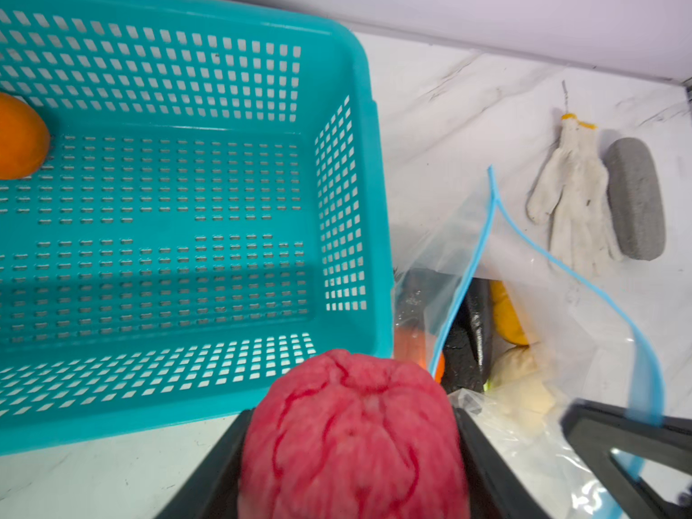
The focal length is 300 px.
Determine whether the teal basket seen at (368, 177) is located at a distance greater than 290 millimetres from the camera.
=> No.
Work out how far the point at (526, 152) is from the camera's viewpoint. (Unit: millimeters)
=> The depth is 401 millimetres.
What depth does the camera see the pink ball seen at (352, 448) at in millimeters?
=> Looks like 68 millimetres.
